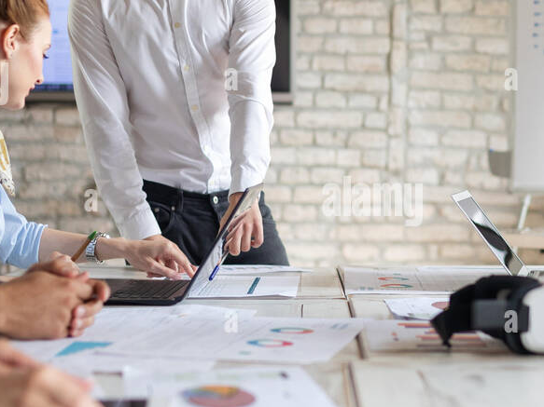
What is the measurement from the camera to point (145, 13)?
2.77 meters

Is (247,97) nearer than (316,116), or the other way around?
(247,97)

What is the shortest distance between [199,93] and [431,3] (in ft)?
7.73

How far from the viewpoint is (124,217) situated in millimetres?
2530

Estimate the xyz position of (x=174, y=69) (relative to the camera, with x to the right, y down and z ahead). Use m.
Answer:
(-0.28, -0.39, 2.78)

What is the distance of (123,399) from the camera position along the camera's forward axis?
3.08 ft

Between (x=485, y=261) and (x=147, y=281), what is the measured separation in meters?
3.33

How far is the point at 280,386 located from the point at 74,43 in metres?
2.02

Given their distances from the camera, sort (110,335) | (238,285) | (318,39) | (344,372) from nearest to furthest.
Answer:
(344,372) < (110,335) < (238,285) < (318,39)

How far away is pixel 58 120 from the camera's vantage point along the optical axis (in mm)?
4832

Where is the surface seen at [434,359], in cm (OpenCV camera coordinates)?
(20, 19, 114)

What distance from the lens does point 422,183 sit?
15.8 ft

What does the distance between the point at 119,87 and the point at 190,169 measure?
0.32 metres

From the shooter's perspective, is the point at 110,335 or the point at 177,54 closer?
the point at 110,335

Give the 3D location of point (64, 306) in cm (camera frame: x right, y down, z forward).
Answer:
(-28, 14, 130)

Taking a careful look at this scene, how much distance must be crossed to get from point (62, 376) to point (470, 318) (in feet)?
1.78

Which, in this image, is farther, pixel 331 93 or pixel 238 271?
pixel 331 93

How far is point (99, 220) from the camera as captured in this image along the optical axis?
4.87 m

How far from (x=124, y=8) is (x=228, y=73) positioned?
1.22 feet

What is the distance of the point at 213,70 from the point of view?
2773mm

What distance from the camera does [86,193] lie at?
191 inches

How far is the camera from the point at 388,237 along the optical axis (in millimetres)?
4823

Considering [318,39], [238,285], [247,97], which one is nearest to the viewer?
[238,285]
